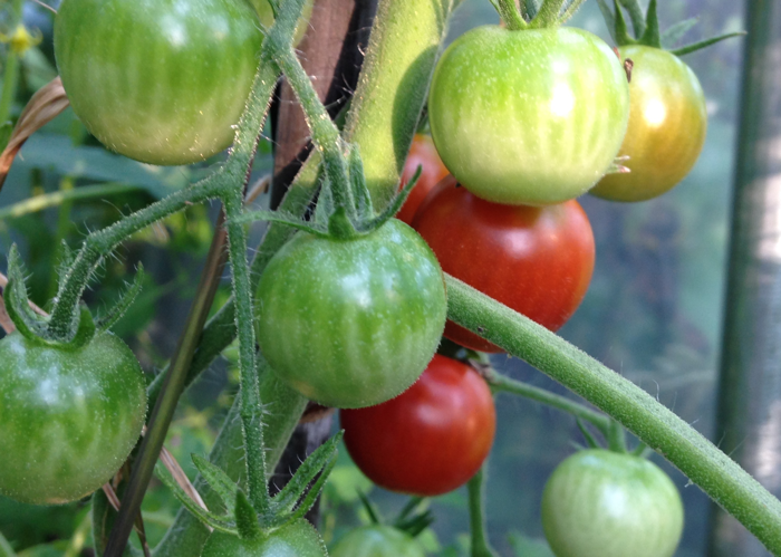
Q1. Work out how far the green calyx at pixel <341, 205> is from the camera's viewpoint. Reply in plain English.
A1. About 17.4 centimeters from the camera.

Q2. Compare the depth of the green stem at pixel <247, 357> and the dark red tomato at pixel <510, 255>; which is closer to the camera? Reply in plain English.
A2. Closer: the green stem

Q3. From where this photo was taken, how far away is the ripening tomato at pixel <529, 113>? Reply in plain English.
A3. It's about 19.8 centimeters away.

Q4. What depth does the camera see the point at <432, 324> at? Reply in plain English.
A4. The point at <432, 324> sits about 18.2 centimeters away.

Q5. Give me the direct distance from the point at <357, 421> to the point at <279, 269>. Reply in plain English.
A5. It comes to 12.7 centimeters.

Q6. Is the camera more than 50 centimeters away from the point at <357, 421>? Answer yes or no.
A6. no

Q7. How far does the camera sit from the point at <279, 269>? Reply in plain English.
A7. The depth is 18.1 centimeters.

